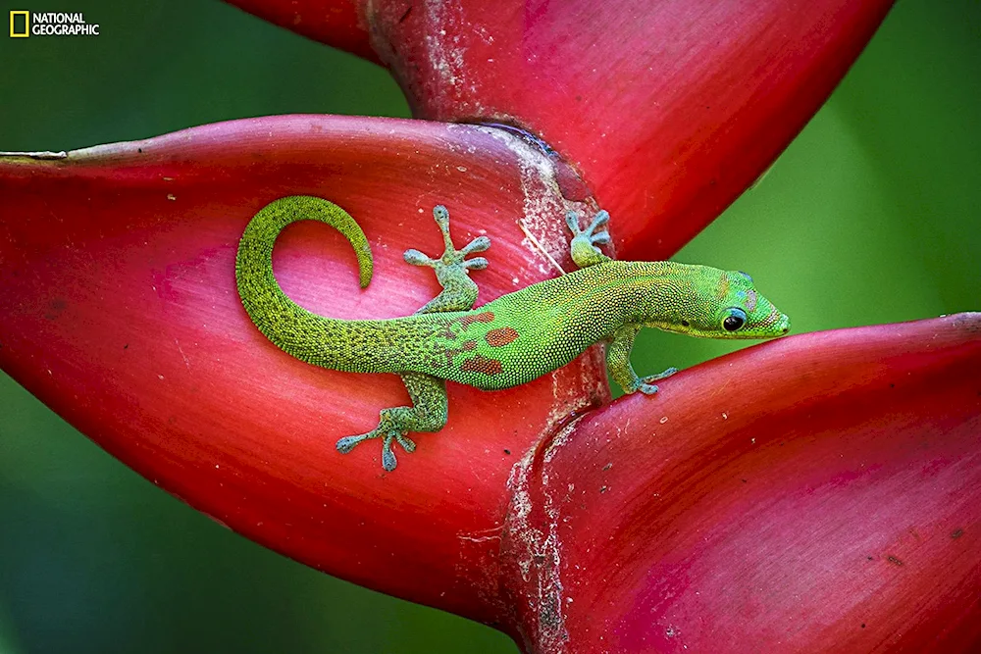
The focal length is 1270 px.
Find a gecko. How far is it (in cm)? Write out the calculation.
Pixel: (494, 325)
Edges: (247, 313), (785, 317)
Size in pixels = √((785 − 247)² + (317 − 313)²) = 538 px
Actual size ≈ 7.9 cm
Depth = focal length × actual size / size in pixels = 1270 × 7.9 / 538 = 18.6 cm
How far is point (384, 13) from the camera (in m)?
0.18
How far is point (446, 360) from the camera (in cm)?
19.0
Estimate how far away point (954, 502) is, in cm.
15.3
